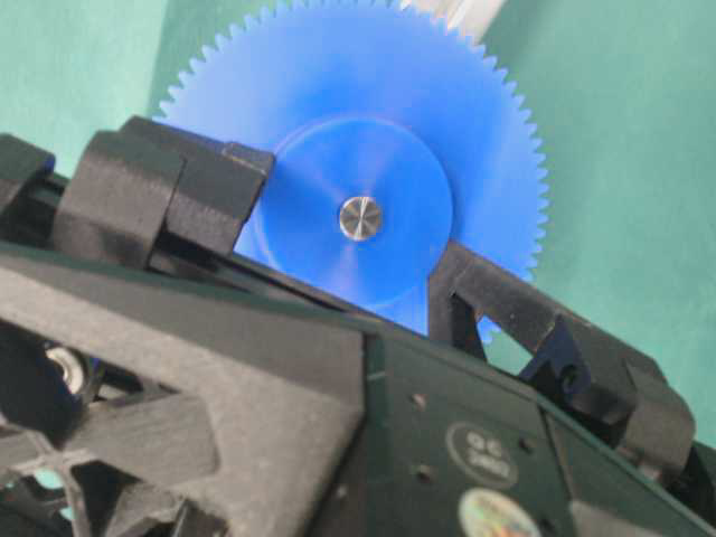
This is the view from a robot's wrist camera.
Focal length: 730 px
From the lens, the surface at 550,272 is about 253 mm away.
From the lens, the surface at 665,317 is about 256 mm away.
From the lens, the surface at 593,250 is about 251 mm away.
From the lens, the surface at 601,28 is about 235 mm away.
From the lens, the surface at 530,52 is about 237 mm away.
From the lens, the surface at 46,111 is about 250 mm away.
